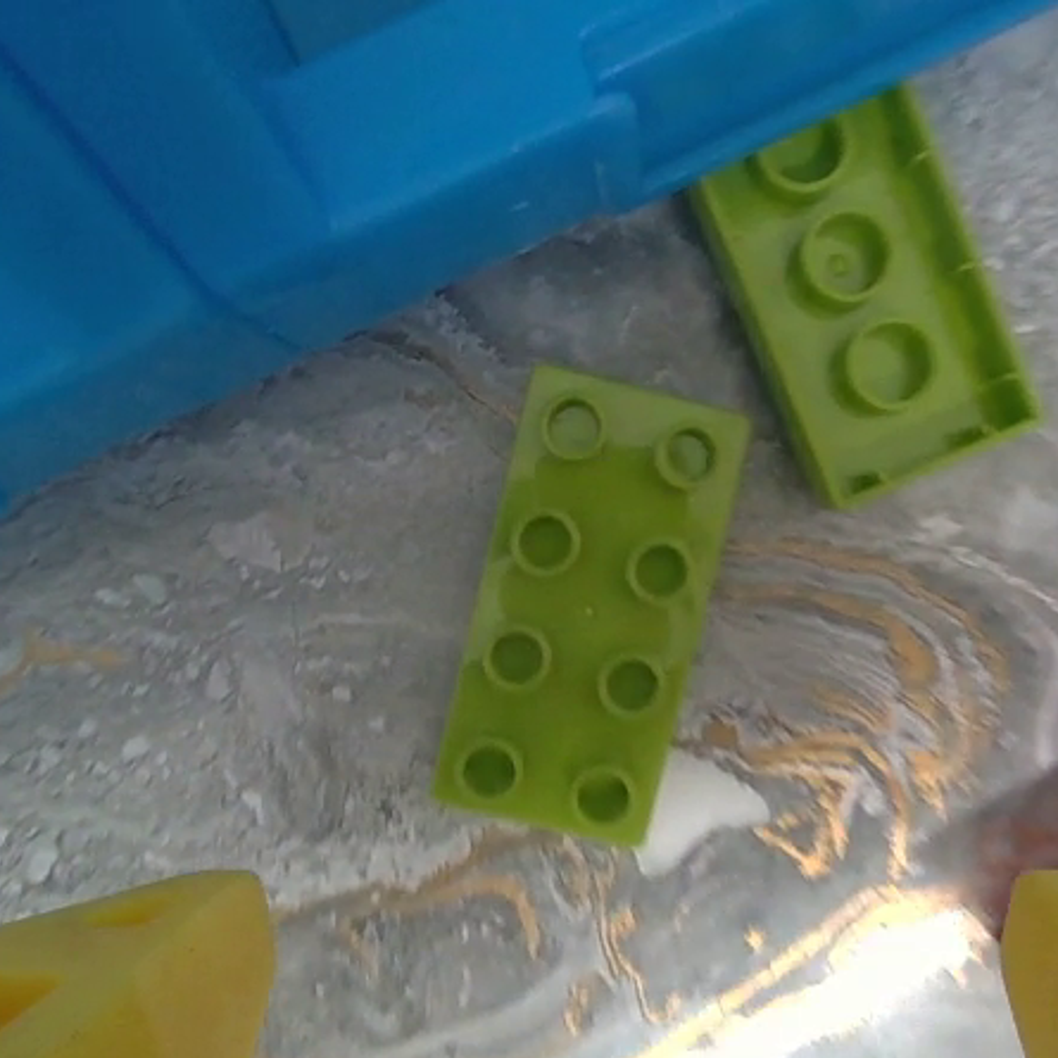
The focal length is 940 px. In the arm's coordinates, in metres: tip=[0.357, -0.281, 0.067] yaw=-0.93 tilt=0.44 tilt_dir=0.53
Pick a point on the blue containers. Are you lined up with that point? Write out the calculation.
Blue containers: pixel (329, 143)
Going straight down, the gripper lands at: (622, 818)
Offset right in the image ≈ -0.026 m
Offset up in the image ≈ 0.073 m
Image right, in the arm's axes = (cos(yaw), sin(yaw)) = (cos(-0.93), sin(-0.93)) = (0.598, -0.802)
Image up, in the arm's axes = (-sin(yaw), cos(yaw)) = (0.802, 0.598)
Move = offset right * image right + offset up * image up = -0.026 * (0.598, -0.802) + 0.073 * (0.802, 0.598) = (0.043, 0.065) m
Goal = tip + move = (0.357, -0.281) + (0.043, 0.065) = (0.400, -0.216) m
Distance to move = sqrt(0.043^2 + 0.065^2) = 0.078 m
Lined up (within 0.02 m)? 0.078 >= 0.02, so no
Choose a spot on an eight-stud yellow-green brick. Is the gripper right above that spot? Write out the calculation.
Eight-stud yellow-green brick: pixel (593, 607)
Going straight down, the gripper lands at: (622, 818)
Offset right in the image ≈ -0.004 m
Offset up in the image ≈ 0.030 m
Image right, in the arm's axes = (cos(yaw), sin(yaw)) = (cos(-0.93), sin(-0.93)) = (0.598, -0.802)
Image up, in the arm's axes = (-sin(yaw), cos(yaw)) = (0.802, 0.598)
Move = offset right * image right + offset up * image up = -0.004 * (0.598, -0.802) + 0.030 * (0.802, 0.598) = (0.022, 0.021) m
Goal = tip + move = (0.357, -0.281) + (0.022, 0.021) = (0.379, -0.260) m
Distance to move = sqrt(0.022^2 + 0.021^2) = 0.030 m
Lined up (within 0.02 m)? 0.030 >= 0.02, so no
